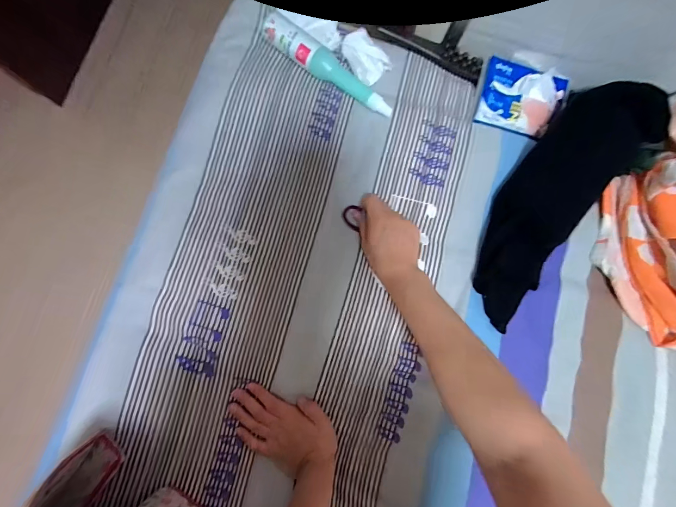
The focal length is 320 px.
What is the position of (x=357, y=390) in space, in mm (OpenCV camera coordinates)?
(27, 187, 438)

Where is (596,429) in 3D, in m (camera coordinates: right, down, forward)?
(0.361, 0.246, 0.449)

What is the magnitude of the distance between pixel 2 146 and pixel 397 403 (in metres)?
1.45

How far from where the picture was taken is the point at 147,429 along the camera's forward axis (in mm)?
412

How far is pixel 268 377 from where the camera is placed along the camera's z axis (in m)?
0.44

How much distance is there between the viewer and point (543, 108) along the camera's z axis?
48.8cm

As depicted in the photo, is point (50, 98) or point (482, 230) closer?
point (482, 230)

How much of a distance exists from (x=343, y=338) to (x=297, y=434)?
0.14m

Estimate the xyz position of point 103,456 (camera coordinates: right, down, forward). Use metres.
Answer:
(-0.290, 0.251, 0.397)

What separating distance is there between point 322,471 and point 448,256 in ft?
1.06

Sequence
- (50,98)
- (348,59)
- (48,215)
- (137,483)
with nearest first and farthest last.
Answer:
(137,483) → (348,59) → (50,98) → (48,215)

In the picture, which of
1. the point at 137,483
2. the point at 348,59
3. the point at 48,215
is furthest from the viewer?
the point at 48,215

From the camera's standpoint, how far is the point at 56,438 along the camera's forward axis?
40.8 cm

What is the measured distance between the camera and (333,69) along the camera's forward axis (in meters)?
0.47

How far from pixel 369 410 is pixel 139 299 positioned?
1.114 feet

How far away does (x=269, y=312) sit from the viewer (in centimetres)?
43.3

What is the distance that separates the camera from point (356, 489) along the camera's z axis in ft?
1.42

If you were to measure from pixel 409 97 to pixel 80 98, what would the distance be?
1.19 metres

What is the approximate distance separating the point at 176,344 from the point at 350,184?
320 mm

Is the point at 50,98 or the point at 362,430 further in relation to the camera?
the point at 50,98

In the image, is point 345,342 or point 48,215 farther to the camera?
point 48,215

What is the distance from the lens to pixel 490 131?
486mm

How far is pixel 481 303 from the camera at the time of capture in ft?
1.44
